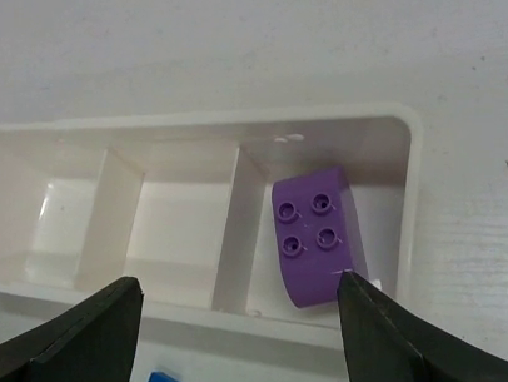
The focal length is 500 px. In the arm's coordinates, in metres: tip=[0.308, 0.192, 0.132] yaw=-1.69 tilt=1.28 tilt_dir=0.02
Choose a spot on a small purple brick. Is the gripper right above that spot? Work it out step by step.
Small purple brick: pixel (319, 242)
Where the gripper would land: (295, 312)
Gap right in the picture ≈ 0.007 m
Gap up in the picture ≈ 0.031 m
Picture right, in the arm's axes = (cos(yaw), sin(yaw)) = (cos(-1.69), sin(-1.69)) = (-0.119, -0.993)
Picture up, in the arm's axes = (-sin(yaw), cos(yaw)) = (0.993, -0.119)
Move = gap right × picture right + gap up × picture up = 0.007 × (-0.119, -0.993) + 0.031 × (0.993, -0.119) = (0.030, -0.011) m
Target = tip + move = (0.308, 0.192) + (0.030, -0.011) = (0.338, 0.181) m
Distance to move = √(0.030² + (-0.011)²) = 0.032 m
Lined up (within 0.02 m)? 0.032 ≥ 0.02, so no
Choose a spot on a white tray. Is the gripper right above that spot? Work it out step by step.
White tray: pixel (66, 206)
Where the gripper would land: (295, 312)
Gap right in the picture ≈ -0.184 m
Gap up in the picture ≈ 0.099 m
Picture right, in the arm's axes = (cos(yaw), sin(yaw)) = (cos(-1.69), sin(-1.69)) = (-0.119, -0.993)
Picture up, in the arm's axes = (-sin(yaw), cos(yaw)) = (0.993, -0.119)
Move = gap right × picture right + gap up × picture up = -0.184 × (-0.119, -0.993) + 0.099 × (0.993, -0.119) = (0.120, 0.171) m
Target = tip + move = (0.308, 0.192) + (0.120, 0.171) = (0.428, 0.363) m
Distance to move = √(0.120² + 0.171²) = 0.209 m
Lined up (within 0.02 m)? 0.209 ≥ 0.02, so no
